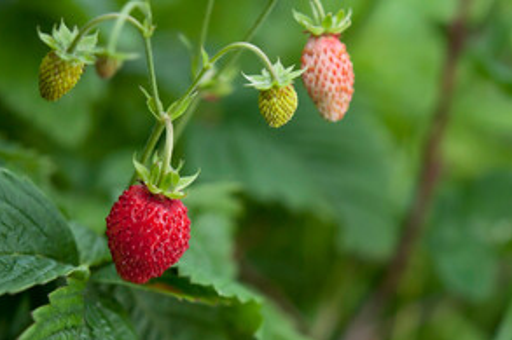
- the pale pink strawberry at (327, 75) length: 15 mm
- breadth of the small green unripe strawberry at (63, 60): 9 mm
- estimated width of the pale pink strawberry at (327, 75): 8 mm
